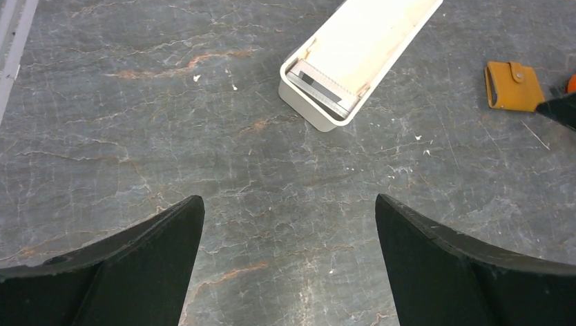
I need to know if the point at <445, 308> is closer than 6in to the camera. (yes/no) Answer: yes
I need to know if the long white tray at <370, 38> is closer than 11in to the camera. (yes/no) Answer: no
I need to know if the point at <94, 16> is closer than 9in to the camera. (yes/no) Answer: no
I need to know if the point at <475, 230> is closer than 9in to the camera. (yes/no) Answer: no
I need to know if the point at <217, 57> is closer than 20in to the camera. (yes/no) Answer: yes
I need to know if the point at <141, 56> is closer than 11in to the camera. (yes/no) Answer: no
